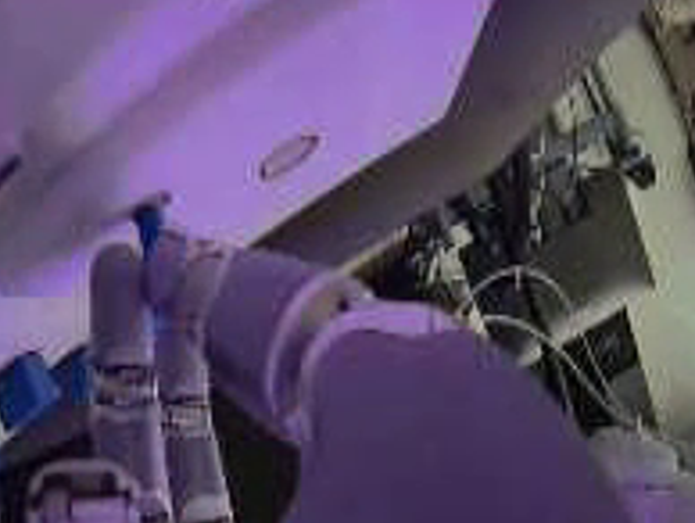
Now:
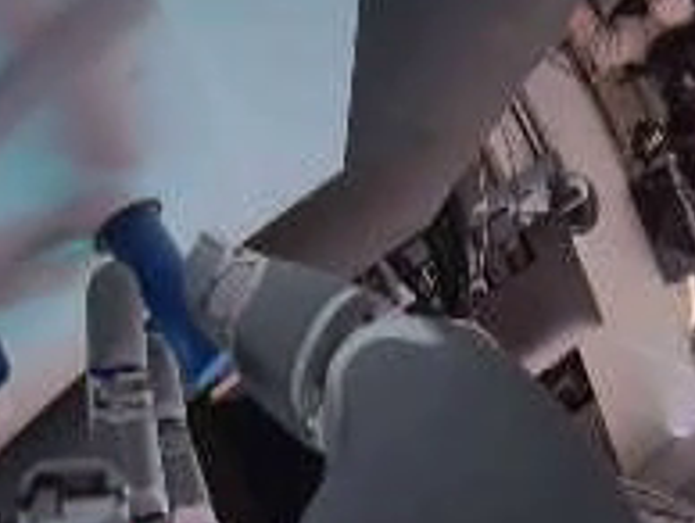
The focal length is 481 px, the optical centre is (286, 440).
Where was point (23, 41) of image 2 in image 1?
out of view
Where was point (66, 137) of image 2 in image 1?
[269, 79]
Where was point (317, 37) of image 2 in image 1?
[458, 12]
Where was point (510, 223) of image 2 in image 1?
[567, 175]
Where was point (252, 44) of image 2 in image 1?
[413, 16]
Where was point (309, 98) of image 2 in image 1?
[437, 60]
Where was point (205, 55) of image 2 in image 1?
[379, 22]
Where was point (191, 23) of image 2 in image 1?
out of view
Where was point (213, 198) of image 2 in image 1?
[343, 139]
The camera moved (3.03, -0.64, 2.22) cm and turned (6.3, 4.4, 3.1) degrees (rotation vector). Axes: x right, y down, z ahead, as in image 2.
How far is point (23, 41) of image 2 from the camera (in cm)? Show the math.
Same point in image 1: out of view, so can't triangulate
Depth ≈ 6.3 cm
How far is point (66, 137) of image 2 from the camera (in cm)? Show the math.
Same point in image 1: (269, 79)
Lens distortion: too large to triangulate
Depth ≈ 8.7 cm
